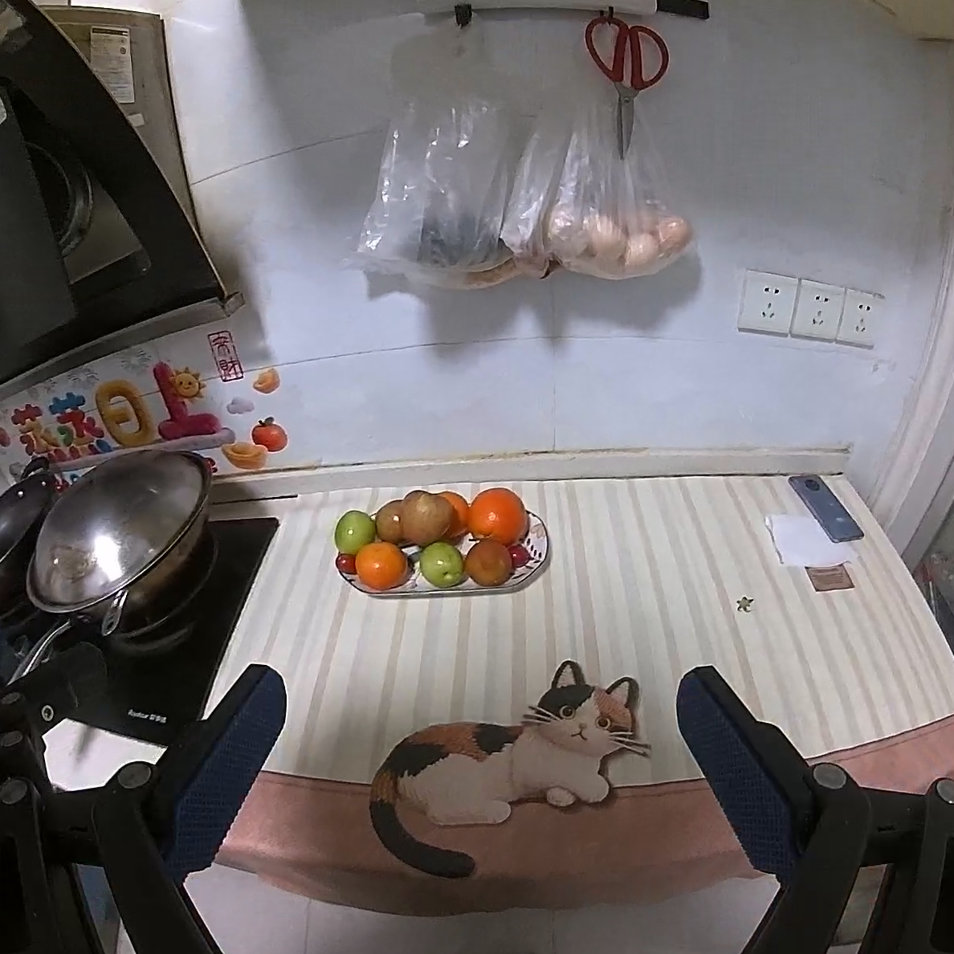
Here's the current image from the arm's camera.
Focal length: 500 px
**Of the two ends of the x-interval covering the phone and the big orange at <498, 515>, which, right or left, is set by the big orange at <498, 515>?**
left

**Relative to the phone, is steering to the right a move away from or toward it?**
toward

